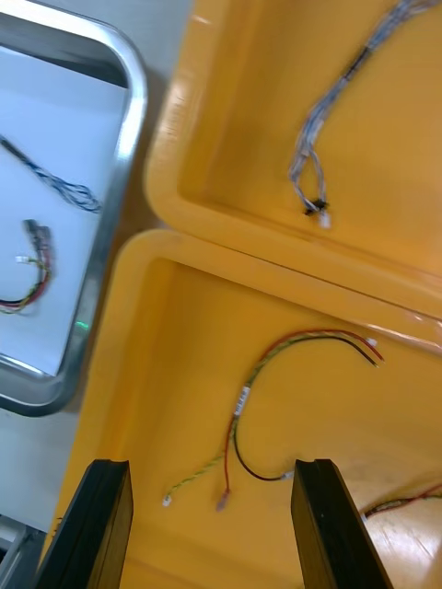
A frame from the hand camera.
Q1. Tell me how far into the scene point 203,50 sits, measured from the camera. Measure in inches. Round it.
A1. Maybe 6 in.

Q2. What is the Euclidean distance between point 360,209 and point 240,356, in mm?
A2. Estimated: 127 mm.

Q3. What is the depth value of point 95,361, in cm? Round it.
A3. It's roughly 20 cm from the lens.

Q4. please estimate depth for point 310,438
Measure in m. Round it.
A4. Looks like 0.27 m.

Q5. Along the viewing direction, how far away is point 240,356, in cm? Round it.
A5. Close to 26 cm.

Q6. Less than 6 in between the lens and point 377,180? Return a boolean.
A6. False

